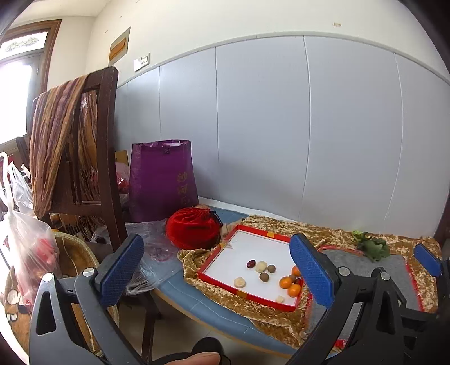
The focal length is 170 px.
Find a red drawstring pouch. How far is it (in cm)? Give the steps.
Location: (191, 228)
Endpoints: (166, 228), (220, 228)
Apparent size = 220 − 166 = 54 px
Real size ≈ 17.3 cm
Depth = focal length × real size / apparent size = 170 × 17.3 / 54 = 54.5 cm
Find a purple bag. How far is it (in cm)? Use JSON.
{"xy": [163, 186], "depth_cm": 55.5}
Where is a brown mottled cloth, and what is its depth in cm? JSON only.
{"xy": [274, 319], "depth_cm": 25.5}
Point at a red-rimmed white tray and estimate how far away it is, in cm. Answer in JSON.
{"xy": [246, 243], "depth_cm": 54.1}
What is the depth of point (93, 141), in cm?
39.3
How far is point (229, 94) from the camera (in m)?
0.66
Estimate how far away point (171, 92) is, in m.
0.81
